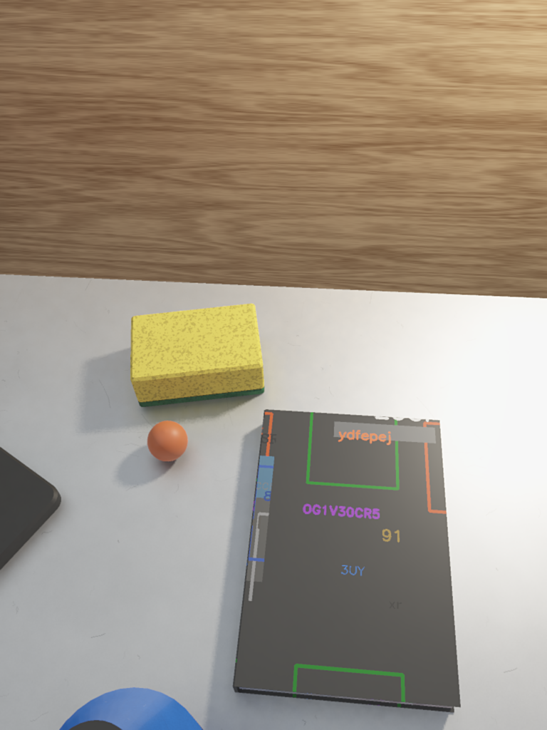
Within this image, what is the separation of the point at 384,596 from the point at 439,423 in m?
0.126

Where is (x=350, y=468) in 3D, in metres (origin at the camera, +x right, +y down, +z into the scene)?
(0.050, 0.068, 0.431)

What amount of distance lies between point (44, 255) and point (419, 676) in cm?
74.6

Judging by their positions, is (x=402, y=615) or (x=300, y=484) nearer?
(x=402, y=615)

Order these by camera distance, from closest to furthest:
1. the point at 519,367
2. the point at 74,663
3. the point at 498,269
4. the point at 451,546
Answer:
the point at 74,663 → the point at 451,546 → the point at 519,367 → the point at 498,269

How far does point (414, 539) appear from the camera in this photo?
401 millimetres

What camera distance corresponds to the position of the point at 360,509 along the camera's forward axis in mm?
414

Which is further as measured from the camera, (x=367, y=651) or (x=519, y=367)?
(x=519, y=367)

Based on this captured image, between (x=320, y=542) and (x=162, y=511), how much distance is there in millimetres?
110

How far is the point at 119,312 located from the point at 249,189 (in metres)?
0.307

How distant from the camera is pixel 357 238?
82.8 cm

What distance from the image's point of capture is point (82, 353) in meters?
0.517

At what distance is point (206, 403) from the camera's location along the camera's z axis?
485 millimetres

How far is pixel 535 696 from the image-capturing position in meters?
0.365

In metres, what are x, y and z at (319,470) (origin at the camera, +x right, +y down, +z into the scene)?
(0.030, 0.069, 0.431)

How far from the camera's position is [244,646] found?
0.367 m

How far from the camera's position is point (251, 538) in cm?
40.4
